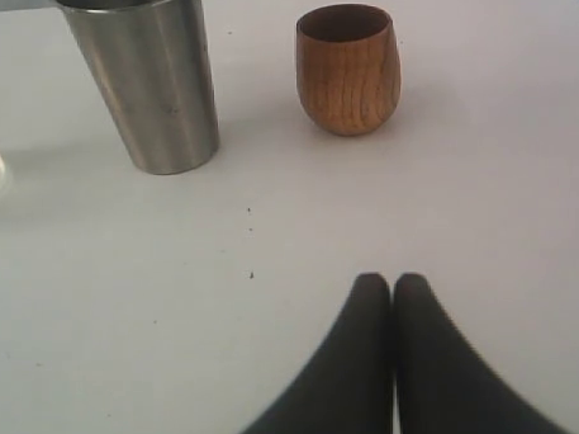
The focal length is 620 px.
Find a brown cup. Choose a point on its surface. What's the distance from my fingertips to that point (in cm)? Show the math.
Where the fingertips would meet: at (382, 346), depth ≈ 12.0 cm
Brown cup: at (347, 71), depth ≈ 43.4 cm
Forward = object depth − fingertip depth = 43.4 − 12.0 = 31.4 cm
Right of the fingertips ≈ -2.0 cm
Down from the fingertips ≈ -10.2 cm
Distance = √(forward² + right² + down²) = √(31.4² + (-2.0)² + (-10.2)²) = 33.1 cm
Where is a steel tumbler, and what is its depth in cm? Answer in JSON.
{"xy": [148, 71], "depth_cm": 38.6}
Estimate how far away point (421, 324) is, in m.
0.096
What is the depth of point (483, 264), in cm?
36.7
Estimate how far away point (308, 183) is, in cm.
43.5
